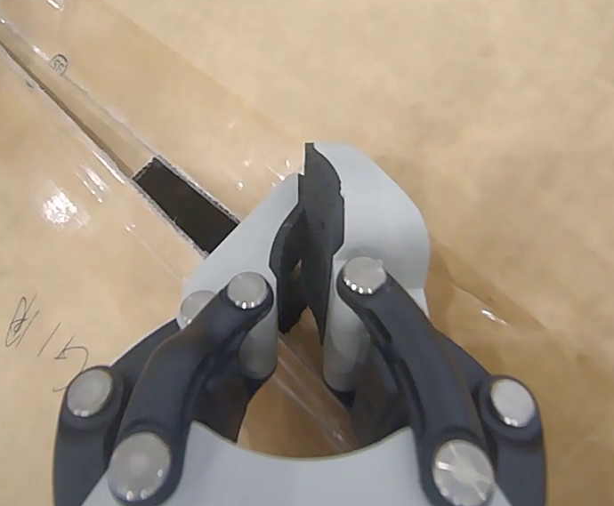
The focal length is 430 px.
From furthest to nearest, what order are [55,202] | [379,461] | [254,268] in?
[55,202]
[254,268]
[379,461]

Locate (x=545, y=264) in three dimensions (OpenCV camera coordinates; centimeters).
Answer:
(5.5, 0.3, 10.0)

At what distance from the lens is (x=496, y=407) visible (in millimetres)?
72

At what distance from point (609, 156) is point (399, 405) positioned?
0.075 metres

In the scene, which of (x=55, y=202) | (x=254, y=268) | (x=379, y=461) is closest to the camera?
(x=379, y=461)

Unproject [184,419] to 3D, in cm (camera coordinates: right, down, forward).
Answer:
(-1.9, 2.5, 6.8)

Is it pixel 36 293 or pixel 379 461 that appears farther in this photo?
pixel 36 293

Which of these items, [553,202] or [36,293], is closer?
[553,202]

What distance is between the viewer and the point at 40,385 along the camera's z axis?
135 millimetres

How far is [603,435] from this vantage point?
98 mm

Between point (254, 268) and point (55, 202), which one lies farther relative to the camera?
point (55, 202)

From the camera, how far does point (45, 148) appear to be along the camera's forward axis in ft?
0.454

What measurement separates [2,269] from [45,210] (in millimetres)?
25

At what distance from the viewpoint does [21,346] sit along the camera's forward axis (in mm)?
138

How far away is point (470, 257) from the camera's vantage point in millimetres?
108

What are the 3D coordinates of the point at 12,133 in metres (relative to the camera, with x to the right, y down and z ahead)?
(-0.106, -0.041, 0.144)

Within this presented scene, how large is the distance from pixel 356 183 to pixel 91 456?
0.222 feet

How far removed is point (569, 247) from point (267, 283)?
2.79 inches

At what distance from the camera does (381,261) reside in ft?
0.299

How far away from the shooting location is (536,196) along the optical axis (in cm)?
10.0

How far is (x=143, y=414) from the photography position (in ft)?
0.220

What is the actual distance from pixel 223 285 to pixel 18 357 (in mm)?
92
